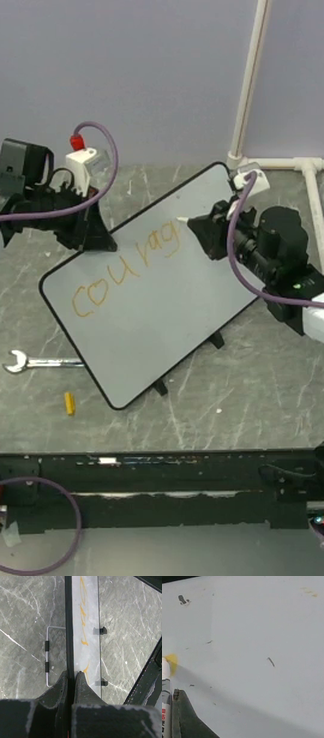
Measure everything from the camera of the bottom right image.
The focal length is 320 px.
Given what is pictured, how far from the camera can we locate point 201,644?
17.7cm

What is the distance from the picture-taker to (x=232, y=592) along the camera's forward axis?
0.169 m

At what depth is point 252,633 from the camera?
0.586ft

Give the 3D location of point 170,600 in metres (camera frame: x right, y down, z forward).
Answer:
(-0.038, -0.030, 0.165)

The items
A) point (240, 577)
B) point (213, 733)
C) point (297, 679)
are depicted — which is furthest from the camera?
point (297, 679)

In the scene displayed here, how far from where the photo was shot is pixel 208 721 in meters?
0.196

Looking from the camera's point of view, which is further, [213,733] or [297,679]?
[297,679]

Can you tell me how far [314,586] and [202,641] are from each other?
0.209 feet

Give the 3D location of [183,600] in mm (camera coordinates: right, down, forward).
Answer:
(-32, -30, 166)

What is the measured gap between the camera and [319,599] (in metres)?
0.177

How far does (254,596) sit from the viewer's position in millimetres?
171

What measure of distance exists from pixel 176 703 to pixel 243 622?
0.228 ft

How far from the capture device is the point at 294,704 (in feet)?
0.650

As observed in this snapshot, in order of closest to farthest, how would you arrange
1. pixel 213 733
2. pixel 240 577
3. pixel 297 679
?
pixel 213 733, pixel 240 577, pixel 297 679

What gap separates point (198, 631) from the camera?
0.174 m

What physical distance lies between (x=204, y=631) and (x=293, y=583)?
0.051 meters

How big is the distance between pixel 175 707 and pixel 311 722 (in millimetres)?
110

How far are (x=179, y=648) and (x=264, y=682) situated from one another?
0.053 m

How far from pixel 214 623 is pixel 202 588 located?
0.78 inches

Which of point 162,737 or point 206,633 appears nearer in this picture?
point 162,737

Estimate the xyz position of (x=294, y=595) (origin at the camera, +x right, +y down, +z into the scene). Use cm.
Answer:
(2.5, -3.2, 17.4)

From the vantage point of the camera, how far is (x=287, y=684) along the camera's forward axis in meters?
0.193

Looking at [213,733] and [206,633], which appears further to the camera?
[206,633]
